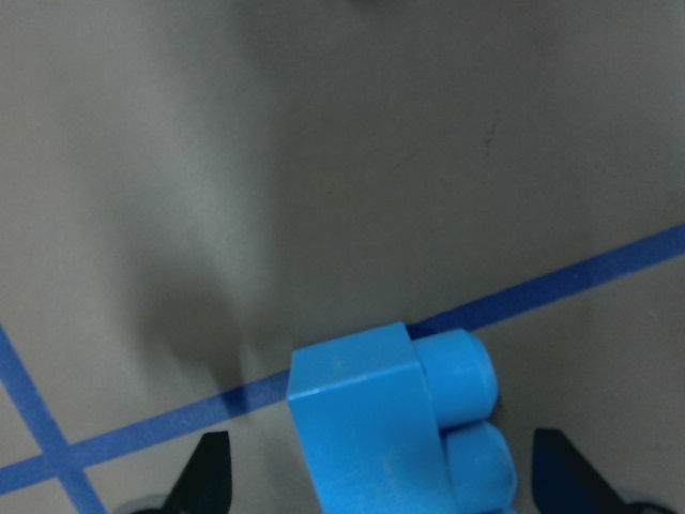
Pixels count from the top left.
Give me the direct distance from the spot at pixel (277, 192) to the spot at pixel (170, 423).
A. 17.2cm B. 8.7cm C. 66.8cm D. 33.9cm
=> B
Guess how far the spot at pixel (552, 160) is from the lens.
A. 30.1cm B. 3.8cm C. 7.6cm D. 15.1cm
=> D
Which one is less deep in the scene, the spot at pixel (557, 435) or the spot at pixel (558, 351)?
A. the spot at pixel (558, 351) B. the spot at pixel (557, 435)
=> B
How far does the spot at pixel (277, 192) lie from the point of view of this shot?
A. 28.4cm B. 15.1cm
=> B
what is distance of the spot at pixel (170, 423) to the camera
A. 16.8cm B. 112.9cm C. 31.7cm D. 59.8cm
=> A
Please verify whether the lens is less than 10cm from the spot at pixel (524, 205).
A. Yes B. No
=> B
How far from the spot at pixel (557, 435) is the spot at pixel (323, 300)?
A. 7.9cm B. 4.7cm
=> A
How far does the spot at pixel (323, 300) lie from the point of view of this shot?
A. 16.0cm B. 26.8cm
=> A
